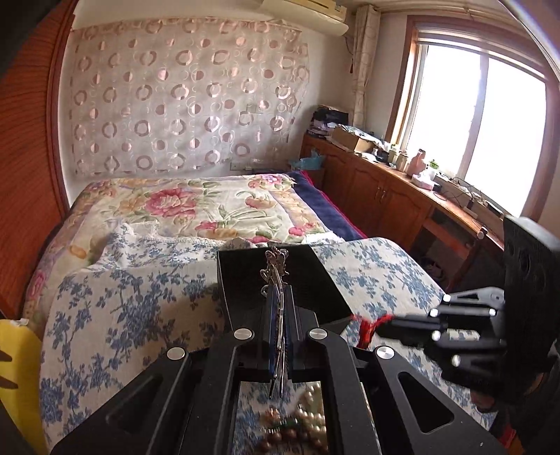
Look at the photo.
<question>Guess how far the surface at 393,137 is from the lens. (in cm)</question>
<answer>162.9 centimetres</answer>
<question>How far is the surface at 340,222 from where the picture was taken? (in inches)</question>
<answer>42.9 inches</answer>
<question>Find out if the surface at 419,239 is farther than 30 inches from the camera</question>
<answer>yes</answer>
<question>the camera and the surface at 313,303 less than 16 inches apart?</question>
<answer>yes</answer>
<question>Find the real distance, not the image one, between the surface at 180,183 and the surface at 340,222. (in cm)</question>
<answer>92.9 centimetres</answer>
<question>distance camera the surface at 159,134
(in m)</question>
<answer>1.495 metres</answer>
